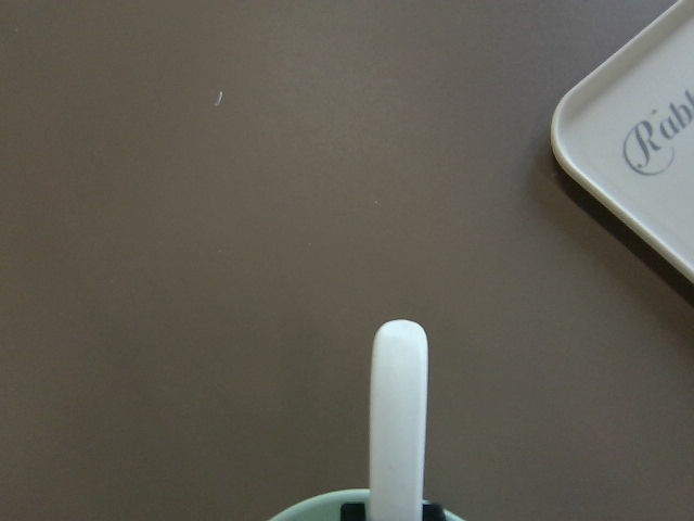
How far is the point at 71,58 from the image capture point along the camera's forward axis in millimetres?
348

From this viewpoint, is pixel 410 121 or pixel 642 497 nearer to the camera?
pixel 642 497

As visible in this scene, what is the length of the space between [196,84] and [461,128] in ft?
0.562

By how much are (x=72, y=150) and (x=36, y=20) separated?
12.1cm

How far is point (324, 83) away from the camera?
31.0cm

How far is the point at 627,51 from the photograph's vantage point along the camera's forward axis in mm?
275

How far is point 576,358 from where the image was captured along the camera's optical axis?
0.792ft

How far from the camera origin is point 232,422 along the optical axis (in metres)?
0.258

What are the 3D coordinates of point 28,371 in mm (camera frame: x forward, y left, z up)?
(284, 182, -64)

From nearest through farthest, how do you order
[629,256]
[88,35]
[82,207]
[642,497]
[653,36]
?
[642,497] < [629,256] < [653,36] < [82,207] < [88,35]

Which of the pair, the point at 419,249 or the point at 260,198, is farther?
the point at 260,198

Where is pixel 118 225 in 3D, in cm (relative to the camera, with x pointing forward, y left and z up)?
(30.3, 13.9, 2.0)

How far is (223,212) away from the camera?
0.965 ft

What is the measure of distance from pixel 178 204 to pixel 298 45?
0.127m

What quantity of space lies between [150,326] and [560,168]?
0.790 ft

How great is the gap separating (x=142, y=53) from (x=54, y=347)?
199 millimetres

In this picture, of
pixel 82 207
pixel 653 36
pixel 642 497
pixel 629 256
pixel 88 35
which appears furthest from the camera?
pixel 88 35

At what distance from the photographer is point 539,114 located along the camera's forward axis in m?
0.281

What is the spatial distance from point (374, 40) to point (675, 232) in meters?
0.202

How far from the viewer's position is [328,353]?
0.261 meters

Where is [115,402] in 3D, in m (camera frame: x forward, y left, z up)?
(0.271, 0.126, -0.077)

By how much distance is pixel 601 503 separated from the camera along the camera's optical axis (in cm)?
22.2

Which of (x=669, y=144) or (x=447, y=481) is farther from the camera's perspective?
(x=669, y=144)
